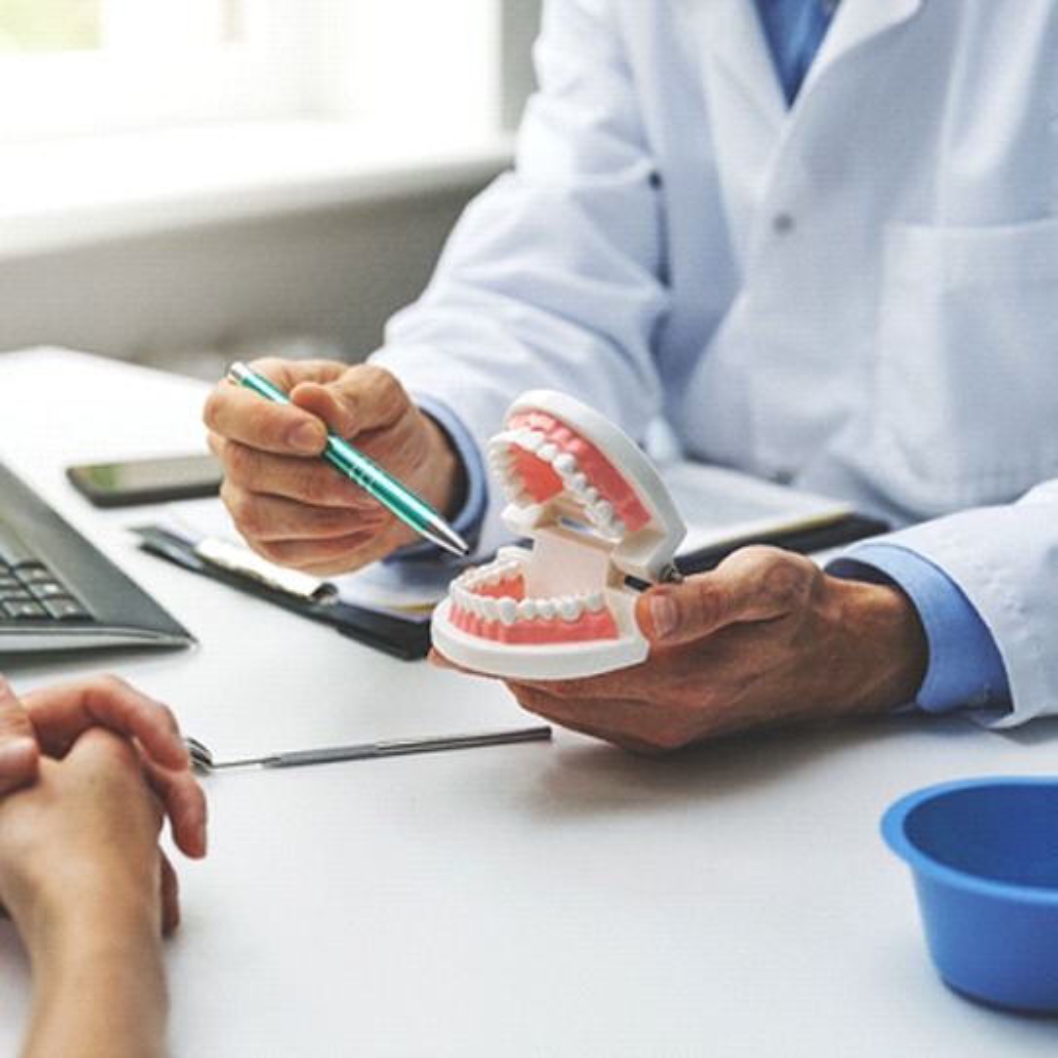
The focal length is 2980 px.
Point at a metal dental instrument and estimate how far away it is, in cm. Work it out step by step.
Position in the image: (360, 750)
Edge pixels: (192, 762), (547, 734)
Span in the image = √((547 - 192)² + (762 - 734)²) = 356 px
Physical span ≈ 15.2 cm
Depth = focal length × physical span / span in the image = 2980 × 15.2 / 356 = 127.2 cm
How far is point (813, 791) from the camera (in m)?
1.239
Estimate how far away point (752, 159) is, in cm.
178.0
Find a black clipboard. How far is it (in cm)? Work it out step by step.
Position in the image: (303, 604)
Edge pixels: (131, 529), (428, 647)
Span in the image = √((428 - 131)² + (647 - 529)²) = 320 px
Physical span ≈ 15.3 cm
Depth = focal length × physical span / span in the image = 2980 × 15.3 / 320 = 142.5 cm
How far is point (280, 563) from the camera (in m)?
1.440
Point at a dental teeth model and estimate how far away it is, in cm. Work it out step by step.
Position in the image: (569, 549)
Edge pixels: (524, 676), (602, 416)
Span in the image = √((602 - 524)² + (676 - 416)²) = 271 px
Physical span ≈ 11.0 cm
Depth = focal length × physical span / span in the image = 2980 × 11.0 / 271 = 121.0 cm
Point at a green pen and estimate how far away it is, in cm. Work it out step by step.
Position in the image: (366, 473)
Edge pixels: (231, 366), (467, 553)
Span in the image = √((467 - 231)² + (553 - 366)²) = 301 px
Physical span ≈ 13.5 cm
Depth = focal length × physical span / span in the image = 2980 × 13.5 / 301 = 133.7 cm
